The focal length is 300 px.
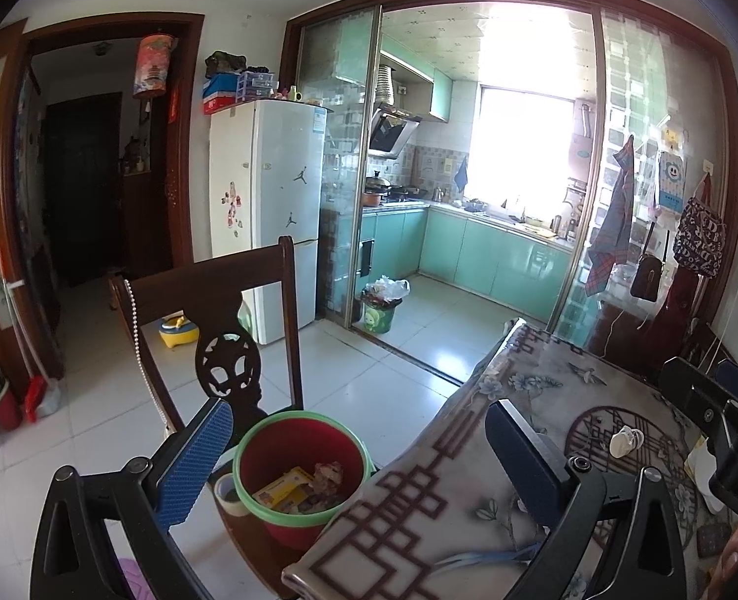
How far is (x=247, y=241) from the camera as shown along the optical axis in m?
1.546

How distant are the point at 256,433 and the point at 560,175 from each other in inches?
127.74

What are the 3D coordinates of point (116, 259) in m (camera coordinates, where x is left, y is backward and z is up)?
(2.688, -2.374, 0.467)

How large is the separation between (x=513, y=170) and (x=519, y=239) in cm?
87.1

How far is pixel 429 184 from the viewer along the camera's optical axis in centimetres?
335.2

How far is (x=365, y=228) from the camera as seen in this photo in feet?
7.369

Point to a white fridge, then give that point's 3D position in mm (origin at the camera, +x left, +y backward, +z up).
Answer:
(263, 202), at (541, -1449, 508)

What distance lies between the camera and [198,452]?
80 mm

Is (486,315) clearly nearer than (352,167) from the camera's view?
No

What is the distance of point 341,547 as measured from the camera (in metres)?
0.269

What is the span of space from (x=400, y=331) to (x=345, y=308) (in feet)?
1.407

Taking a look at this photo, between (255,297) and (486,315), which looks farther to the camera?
(486,315)

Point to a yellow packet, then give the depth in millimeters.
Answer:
(284, 488), 506 millimeters

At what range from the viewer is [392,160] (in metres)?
3.056

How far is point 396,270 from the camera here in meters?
2.856

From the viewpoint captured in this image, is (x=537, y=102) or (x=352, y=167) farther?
(x=537, y=102)

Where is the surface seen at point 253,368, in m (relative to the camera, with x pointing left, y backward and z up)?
(0.275, -0.671, -0.162)

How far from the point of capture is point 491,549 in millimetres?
269

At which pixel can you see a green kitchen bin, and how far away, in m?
(383, 311), 2.008 m

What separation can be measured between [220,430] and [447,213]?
9.809 feet

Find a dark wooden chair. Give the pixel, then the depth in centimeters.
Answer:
[225, 301], 58.8 centimeters

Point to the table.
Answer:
(412, 518)
